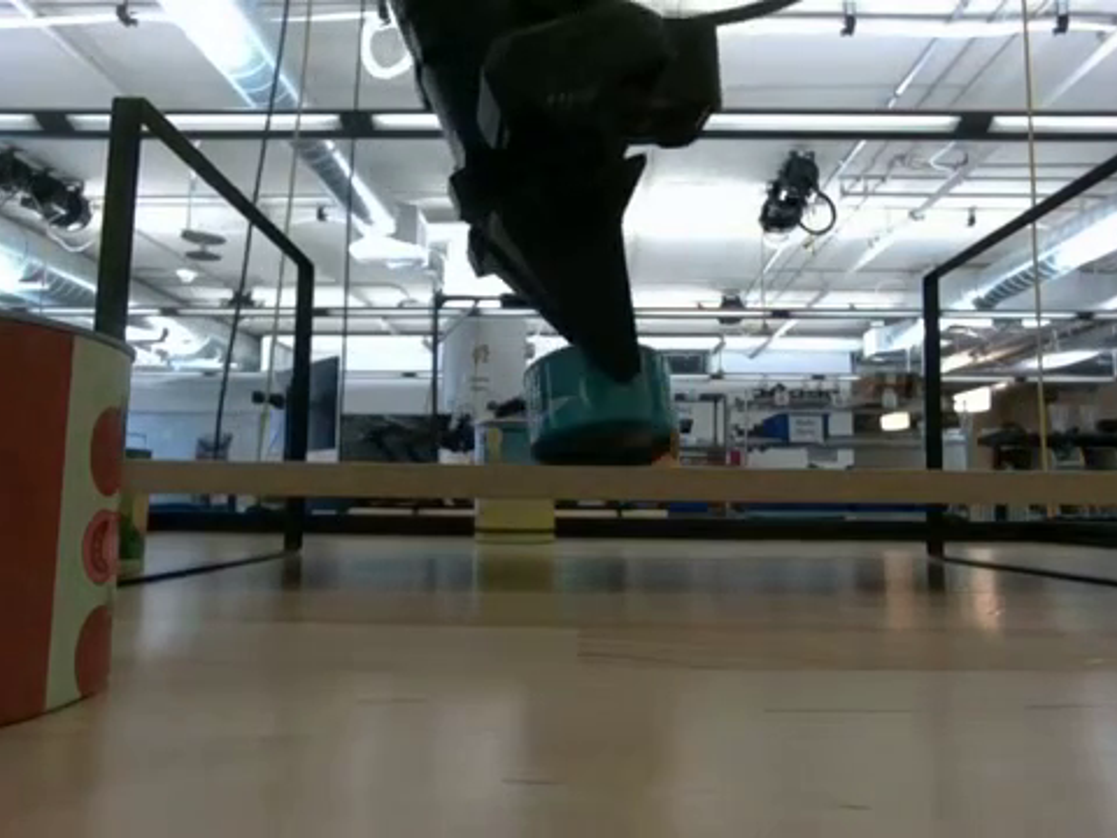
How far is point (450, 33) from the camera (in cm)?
27.2
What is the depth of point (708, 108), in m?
0.307
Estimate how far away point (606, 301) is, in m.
0.282
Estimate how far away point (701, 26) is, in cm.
28.8
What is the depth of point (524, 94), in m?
0.204
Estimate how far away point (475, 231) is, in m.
0.348
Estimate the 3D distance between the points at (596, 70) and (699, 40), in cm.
10.2
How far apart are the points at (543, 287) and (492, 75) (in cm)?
9.0
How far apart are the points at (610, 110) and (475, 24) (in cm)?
5.9
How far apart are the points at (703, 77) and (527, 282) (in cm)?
10.2
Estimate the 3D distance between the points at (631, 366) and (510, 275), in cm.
6.3
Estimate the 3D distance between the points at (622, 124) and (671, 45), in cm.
10.7
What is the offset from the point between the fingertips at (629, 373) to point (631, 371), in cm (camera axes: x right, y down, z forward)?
0.0, 0.0, -0.9
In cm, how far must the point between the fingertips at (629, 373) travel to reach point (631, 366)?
1.0
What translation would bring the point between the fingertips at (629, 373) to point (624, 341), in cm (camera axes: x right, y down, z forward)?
-0.3, -1.2, -1.2
